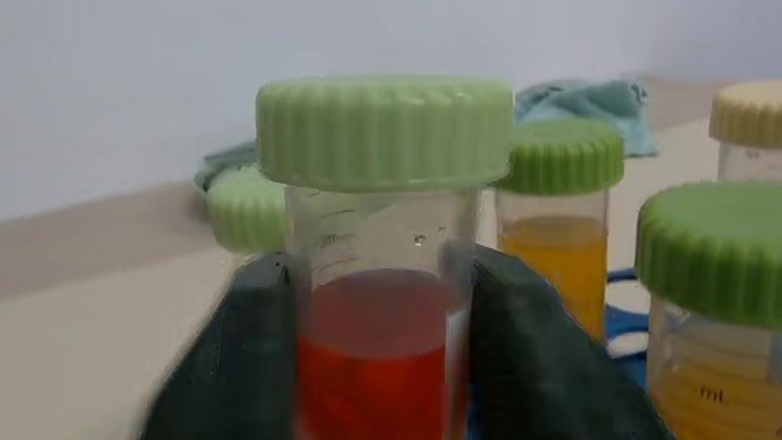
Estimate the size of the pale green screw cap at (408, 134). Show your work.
Real span ≈ 3.5 cm
Edges: (258, 134), (509, 134)
Apparent span = 509 - 258 = 251 px
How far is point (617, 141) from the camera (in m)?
0.146
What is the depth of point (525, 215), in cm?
15.3
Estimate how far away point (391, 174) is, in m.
0.074
